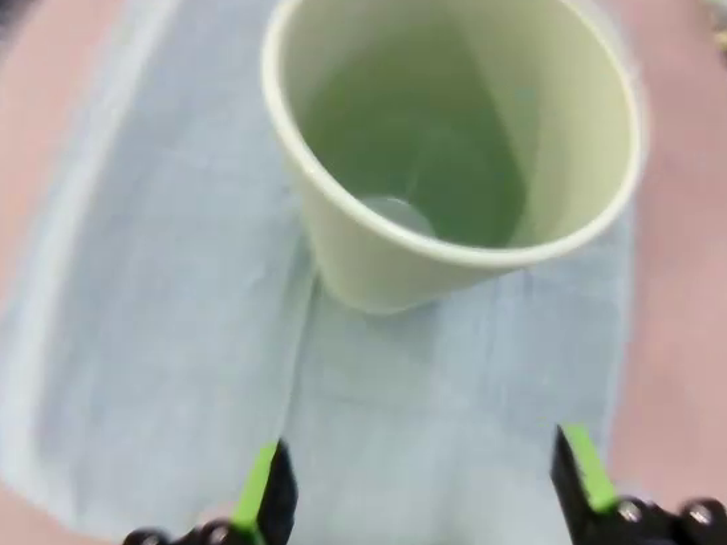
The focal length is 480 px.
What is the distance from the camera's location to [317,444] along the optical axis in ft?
0.740

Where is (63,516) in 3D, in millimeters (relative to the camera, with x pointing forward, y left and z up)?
(201, 164, -130)

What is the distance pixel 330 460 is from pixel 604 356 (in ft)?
0.502

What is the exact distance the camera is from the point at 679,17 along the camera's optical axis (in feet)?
1.134

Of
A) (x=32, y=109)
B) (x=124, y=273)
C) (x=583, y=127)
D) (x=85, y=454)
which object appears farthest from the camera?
(x=32, y=109)

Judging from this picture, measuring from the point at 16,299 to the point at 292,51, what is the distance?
23.4cm

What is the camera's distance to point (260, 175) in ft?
0.831

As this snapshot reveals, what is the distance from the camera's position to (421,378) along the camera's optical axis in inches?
9.37

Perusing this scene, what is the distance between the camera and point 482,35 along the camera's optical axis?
0.128m

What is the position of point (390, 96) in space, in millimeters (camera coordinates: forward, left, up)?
(166, -9, 64)

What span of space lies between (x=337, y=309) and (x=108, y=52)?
0.234 metres

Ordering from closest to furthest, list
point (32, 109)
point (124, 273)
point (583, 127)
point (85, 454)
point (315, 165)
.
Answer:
point (315, 165) < point (583, 127) < point (85, 454) < point (124, 273) < point (32, 109)

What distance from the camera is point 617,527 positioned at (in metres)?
0.079

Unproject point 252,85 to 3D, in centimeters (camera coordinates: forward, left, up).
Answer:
(26.5, 6.6, 11.0)

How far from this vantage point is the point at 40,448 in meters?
0.203

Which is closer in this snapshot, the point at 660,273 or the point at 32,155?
the point at 32,155

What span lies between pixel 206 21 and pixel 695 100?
1.248ft

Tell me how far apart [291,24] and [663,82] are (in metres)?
0.354

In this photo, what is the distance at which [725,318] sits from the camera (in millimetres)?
273

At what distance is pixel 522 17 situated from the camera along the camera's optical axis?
0.379 ft

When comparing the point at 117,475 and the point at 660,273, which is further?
the point at 660,273

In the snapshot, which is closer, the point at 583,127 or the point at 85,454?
the point at 583,127

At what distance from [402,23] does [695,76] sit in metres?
0.356
